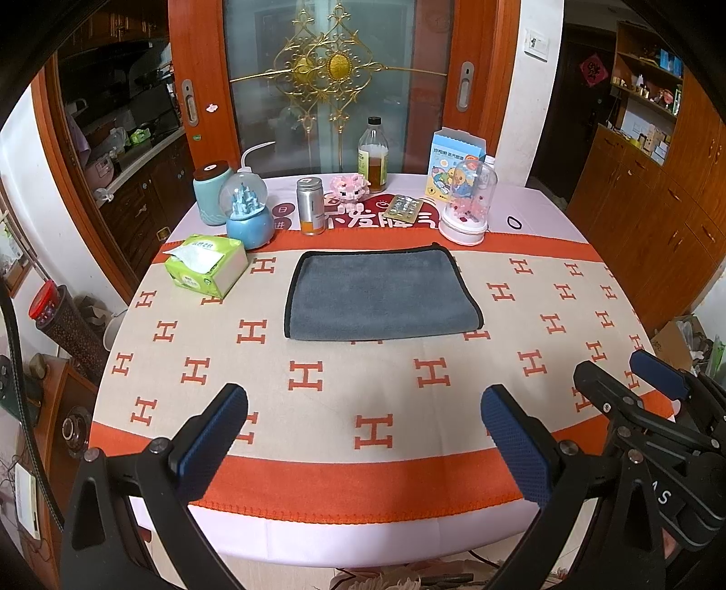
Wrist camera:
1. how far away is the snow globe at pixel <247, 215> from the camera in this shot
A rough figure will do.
Approx. 48 centimetres
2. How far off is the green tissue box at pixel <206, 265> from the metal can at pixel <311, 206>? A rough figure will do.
Approx. 23 centimetres
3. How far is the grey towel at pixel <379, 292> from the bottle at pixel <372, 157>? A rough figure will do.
Approx. 37 centimetres
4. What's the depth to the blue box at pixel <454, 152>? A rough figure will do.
Approx. 56 centimetres
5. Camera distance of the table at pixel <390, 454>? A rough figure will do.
Approx. 30 centimetres
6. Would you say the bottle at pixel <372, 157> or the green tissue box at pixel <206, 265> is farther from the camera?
The bottle
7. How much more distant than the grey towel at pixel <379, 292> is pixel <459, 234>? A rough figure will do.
Approx. 9 centimetres
